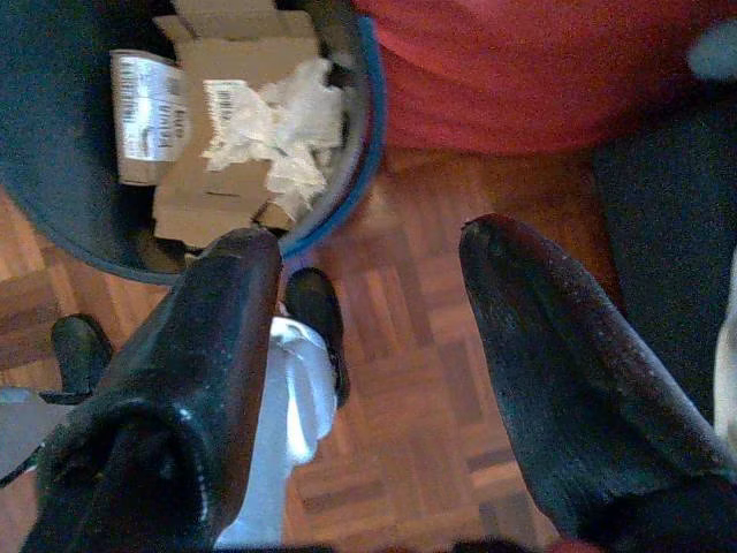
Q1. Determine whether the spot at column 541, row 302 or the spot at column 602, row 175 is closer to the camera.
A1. The spot at column 541, row 302, by the look of it.

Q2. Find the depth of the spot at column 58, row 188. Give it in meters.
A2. It's 0.387 metres away.

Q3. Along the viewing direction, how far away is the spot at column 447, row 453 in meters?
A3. It's roughly 0.669 metres from the lens.

